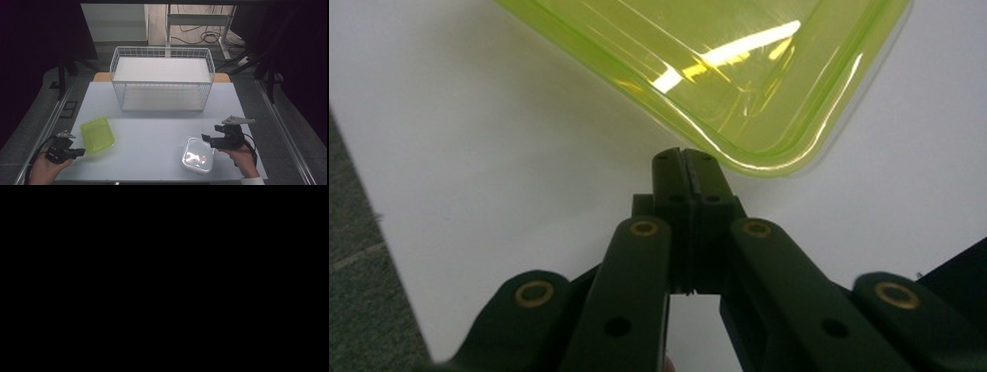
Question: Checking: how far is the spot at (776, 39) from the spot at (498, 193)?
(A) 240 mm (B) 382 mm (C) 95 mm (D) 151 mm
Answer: D

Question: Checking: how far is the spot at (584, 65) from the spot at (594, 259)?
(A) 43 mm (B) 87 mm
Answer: B

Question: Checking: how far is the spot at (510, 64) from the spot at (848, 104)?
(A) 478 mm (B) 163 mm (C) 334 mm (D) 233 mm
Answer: B

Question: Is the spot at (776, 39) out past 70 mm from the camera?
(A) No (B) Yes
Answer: B

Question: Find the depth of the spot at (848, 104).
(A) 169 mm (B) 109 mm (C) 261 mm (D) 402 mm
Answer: A

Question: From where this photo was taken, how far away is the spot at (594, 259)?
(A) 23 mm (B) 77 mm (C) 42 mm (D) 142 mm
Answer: D

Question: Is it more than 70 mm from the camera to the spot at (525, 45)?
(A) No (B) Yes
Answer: B

